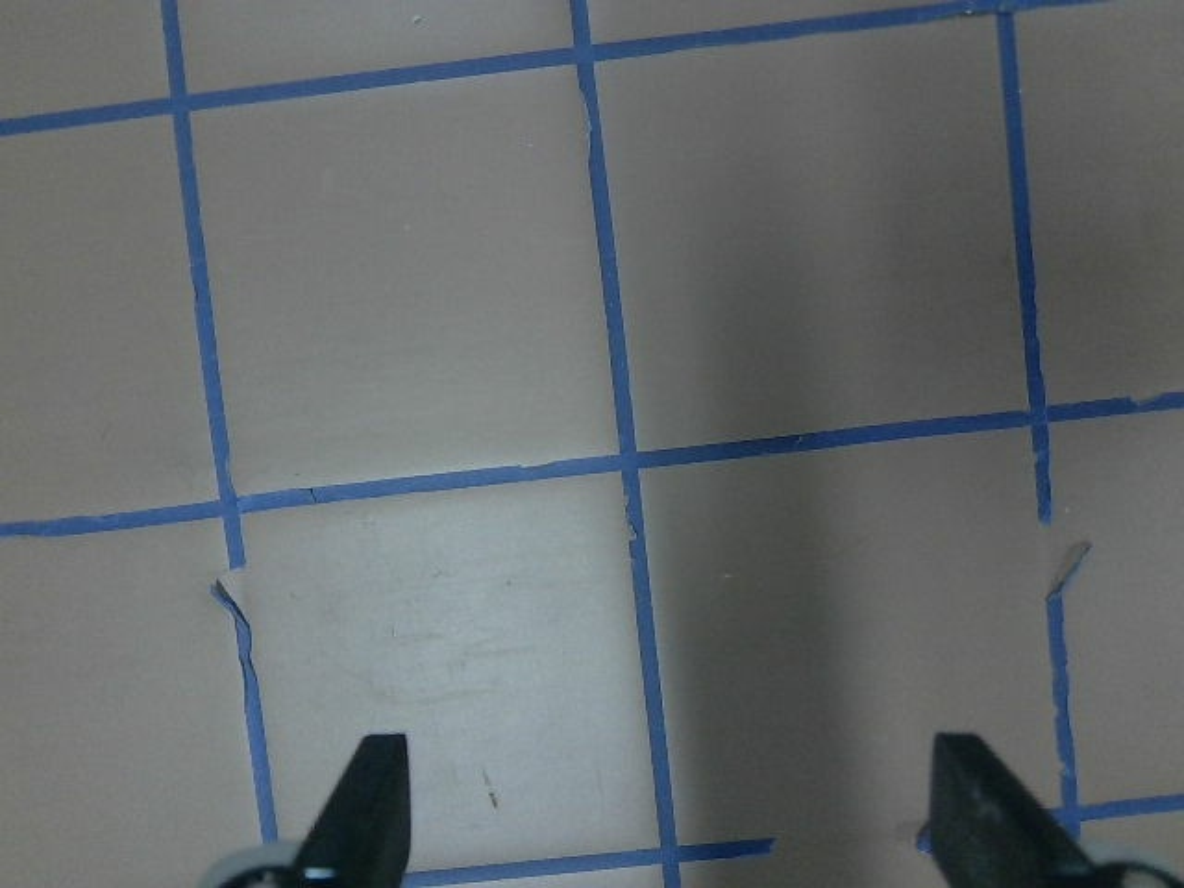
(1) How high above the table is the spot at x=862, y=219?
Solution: around 0.0 cm
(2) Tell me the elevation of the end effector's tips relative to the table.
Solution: around 35.2 cm
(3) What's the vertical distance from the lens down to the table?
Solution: around 50.9 cm
